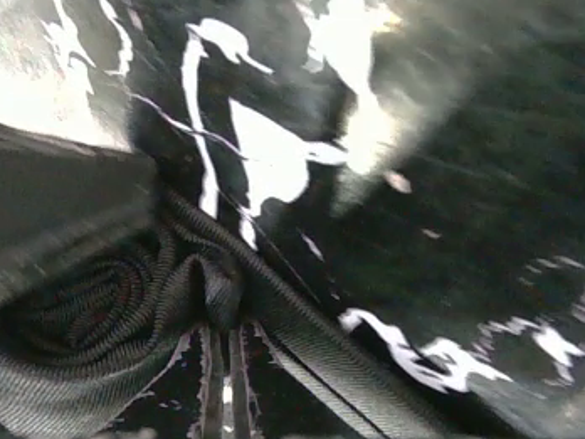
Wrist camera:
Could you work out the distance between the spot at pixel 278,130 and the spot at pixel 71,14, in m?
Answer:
0.044 meters
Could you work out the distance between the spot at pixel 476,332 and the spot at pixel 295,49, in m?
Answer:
0.047 meters
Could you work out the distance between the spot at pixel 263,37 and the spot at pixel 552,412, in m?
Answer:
0.065 meters
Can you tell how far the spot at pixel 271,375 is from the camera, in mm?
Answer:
102 millimeters
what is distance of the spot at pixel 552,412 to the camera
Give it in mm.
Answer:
95 millimeters
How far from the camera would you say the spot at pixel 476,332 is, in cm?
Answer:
9.4 centimeters
